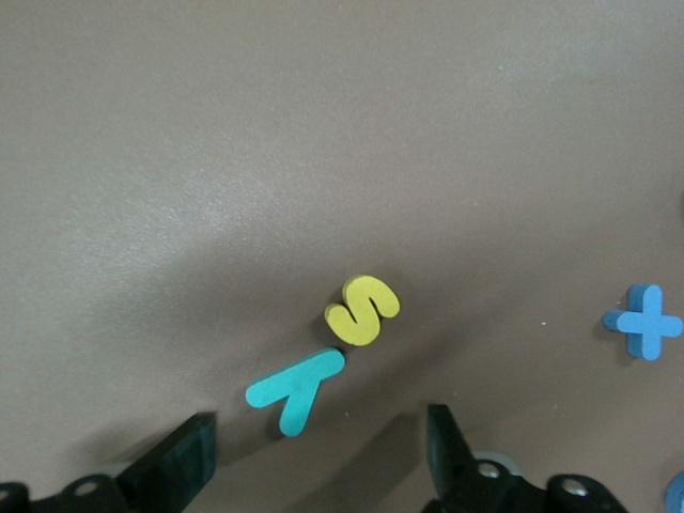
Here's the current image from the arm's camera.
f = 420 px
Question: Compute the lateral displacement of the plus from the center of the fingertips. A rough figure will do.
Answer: right by 5 inches

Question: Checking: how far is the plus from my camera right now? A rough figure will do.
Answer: 6 inches

